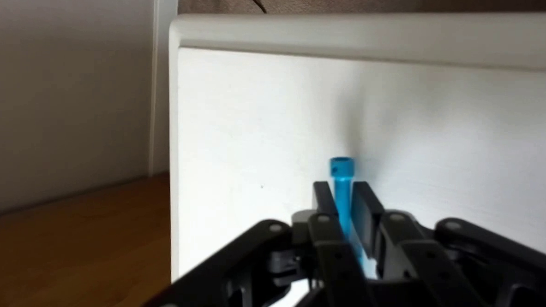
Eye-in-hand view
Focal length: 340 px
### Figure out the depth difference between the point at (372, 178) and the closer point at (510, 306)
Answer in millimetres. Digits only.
79

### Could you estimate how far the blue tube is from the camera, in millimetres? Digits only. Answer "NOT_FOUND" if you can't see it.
170

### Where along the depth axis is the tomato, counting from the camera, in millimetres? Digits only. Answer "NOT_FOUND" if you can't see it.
NOT_FOUND

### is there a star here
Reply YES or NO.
NO.

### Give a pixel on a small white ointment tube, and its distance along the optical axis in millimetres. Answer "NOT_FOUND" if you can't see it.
NOT_FOUND

